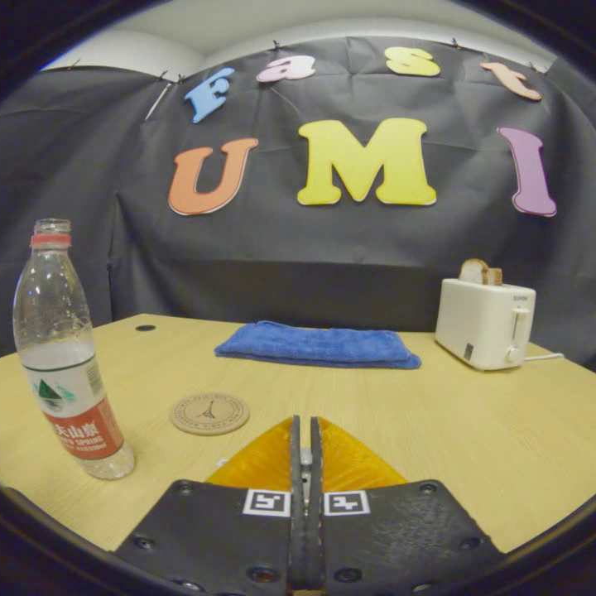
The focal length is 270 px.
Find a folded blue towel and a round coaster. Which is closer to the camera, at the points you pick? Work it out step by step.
Folded blue towel: pixel (317, 346), depth ≈ 48.9 cm
Round coaster: pixel (210, 413), depth ≈ 27.0 cm
Comparison: 27.0 < 48.9
Closer: round coaster
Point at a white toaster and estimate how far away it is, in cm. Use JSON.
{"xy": [487, 324], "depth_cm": 38.1}
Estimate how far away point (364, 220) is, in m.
0.64
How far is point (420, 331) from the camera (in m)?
0.65
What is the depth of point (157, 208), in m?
0.77
